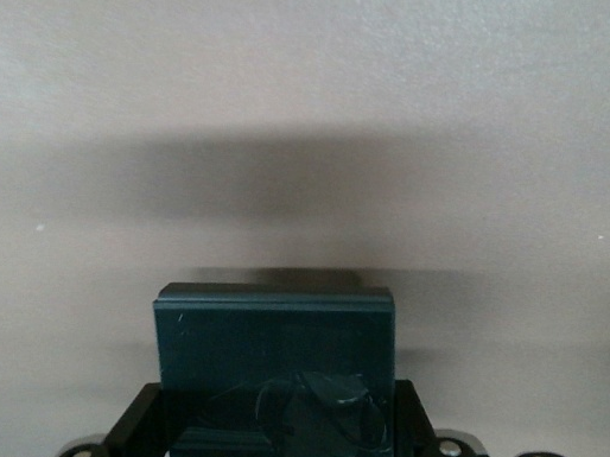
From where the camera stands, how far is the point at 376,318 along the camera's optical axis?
0.429 ft

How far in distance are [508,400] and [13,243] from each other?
0.198m

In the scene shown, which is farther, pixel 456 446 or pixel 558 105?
pixel 558 105

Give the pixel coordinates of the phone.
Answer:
(273,328)

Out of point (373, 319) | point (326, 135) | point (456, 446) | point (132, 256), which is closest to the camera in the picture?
point (456, 446)

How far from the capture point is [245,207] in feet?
0.532

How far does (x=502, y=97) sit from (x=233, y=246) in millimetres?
102

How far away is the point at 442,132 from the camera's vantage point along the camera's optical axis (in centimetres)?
14.7

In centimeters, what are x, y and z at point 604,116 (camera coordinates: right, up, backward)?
(9.2, 3.4, -13.9)

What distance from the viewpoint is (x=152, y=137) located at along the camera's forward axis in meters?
0.160

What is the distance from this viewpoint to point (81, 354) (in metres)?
0.188

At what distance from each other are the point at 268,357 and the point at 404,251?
0.194 ft

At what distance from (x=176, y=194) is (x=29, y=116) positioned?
0.060m

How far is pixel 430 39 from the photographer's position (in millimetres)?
140

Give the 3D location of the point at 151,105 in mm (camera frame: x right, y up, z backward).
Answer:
(-52, 42, -157)

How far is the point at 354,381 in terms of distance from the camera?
0.133m

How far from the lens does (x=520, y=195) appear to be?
148 mm

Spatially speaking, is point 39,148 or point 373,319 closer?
point 373,319
